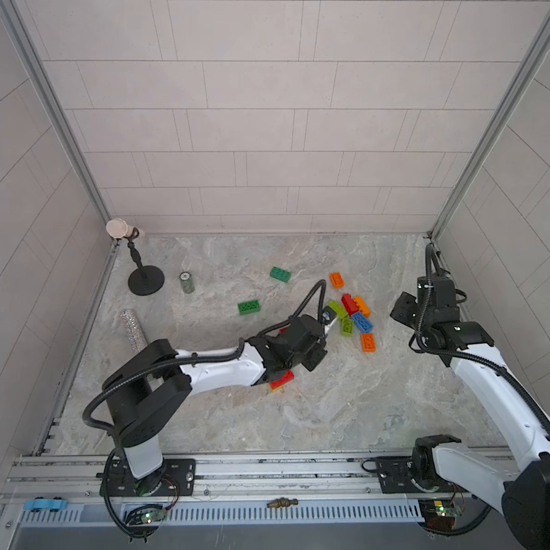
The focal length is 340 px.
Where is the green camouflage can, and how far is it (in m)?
(186, 278), 1.008 m
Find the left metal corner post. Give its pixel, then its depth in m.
(12, 11), 0.720 m
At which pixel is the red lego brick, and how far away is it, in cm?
(352, 308), 98.8 cm
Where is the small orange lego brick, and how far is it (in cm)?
(337, 282), 106.3 cm
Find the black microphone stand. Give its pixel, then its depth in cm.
(147, 281), 106.6 cm
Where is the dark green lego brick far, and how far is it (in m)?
(276, 272), 1.087 m
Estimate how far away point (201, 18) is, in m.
0.75
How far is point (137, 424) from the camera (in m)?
0.44
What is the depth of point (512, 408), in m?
0.46
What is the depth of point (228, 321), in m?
0.98
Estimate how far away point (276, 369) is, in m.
0.62
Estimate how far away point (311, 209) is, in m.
1.16
